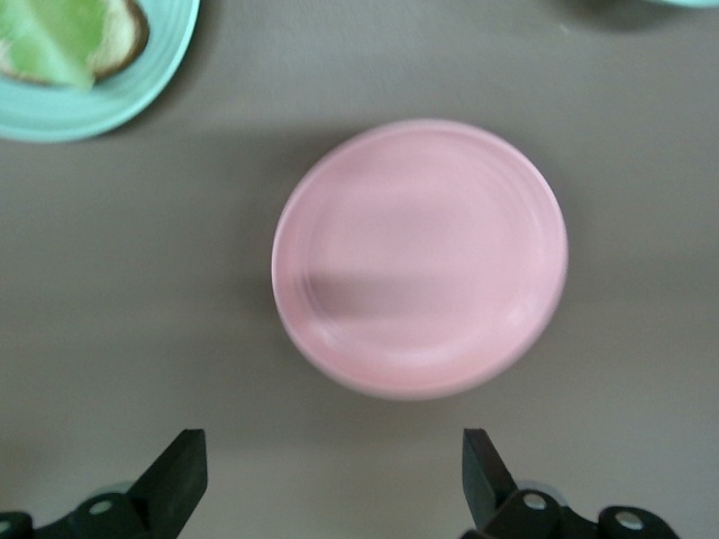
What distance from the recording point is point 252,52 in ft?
0.84

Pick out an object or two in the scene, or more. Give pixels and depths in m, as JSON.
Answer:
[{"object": "pink plate", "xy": [418, 258], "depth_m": 0.310}]

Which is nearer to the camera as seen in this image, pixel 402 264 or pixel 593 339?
pixel 402 264

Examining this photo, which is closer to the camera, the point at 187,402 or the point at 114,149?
the point at 114,149

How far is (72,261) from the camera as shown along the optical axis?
30.1 cm

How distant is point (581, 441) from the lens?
39.1 centimetres

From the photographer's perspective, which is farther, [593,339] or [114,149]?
[593,339]

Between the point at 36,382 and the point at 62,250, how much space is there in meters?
0.12

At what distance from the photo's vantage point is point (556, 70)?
0.882 ft

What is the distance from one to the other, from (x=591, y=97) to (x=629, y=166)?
0.187 ft

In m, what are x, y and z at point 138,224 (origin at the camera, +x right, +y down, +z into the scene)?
(-0.152, -0.034, 0.294)

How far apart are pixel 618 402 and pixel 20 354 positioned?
1.599ft

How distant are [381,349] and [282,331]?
0.08 meters

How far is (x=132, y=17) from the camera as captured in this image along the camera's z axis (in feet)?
0.77

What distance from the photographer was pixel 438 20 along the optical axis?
0.836 feet

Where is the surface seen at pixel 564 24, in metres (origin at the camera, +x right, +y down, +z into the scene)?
(0.121, -0.150, 0.259)

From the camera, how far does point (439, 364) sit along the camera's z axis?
337 mm

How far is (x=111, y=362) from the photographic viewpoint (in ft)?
1.10
